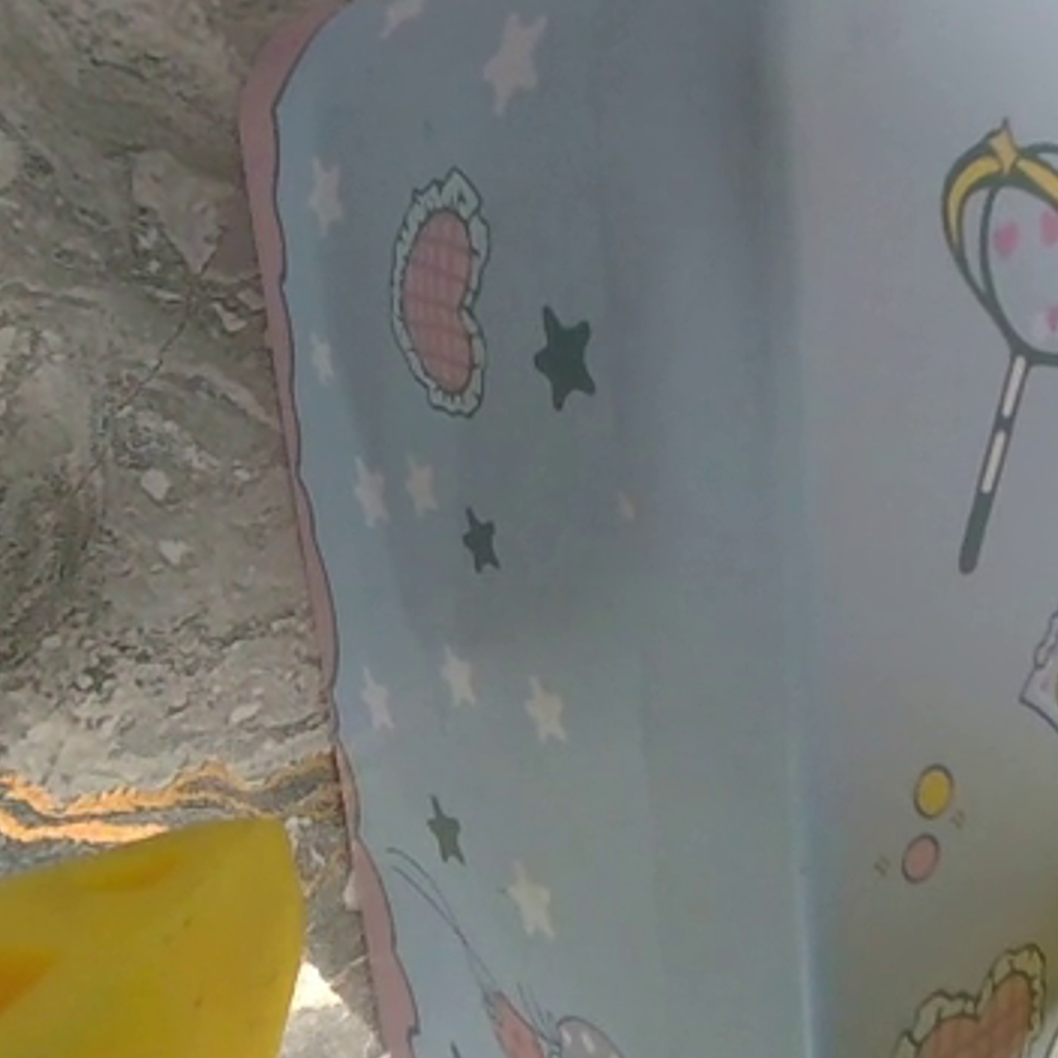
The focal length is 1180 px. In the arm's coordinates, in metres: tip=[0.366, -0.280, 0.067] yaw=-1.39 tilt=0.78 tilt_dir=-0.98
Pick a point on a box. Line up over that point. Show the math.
Box: pixel (698, 473)
Where the gripper would land: (698, 887)
Gap right in the image ≈ -0.014 m
Gap up in the image ≈ 0.037 m
Image right, in the arm's axes = (cos(yaw), sin(yaw)) = (cos(-1.39), sin(-1.39)) = (0.180, -0.984)
Image up, in the arm's axes = (-sin(yaw), cos(yaw)) = (0.984, 0.180)
Move = gap right × image right + gap up × image up = -0.014 × (0.180, -0.984) + 0.037 × (0.984, 0.180) = (0.034, 0.020) m
Target = tip + move = (0.366, -0.280) + (0.034, 0.020) = (0.400, -0.260) m
Length of the move = √(0.034² + 0.020²) = 0.039 m
Lined up already (within 0.02 m)? 0.039 ≥ 0.02, so no
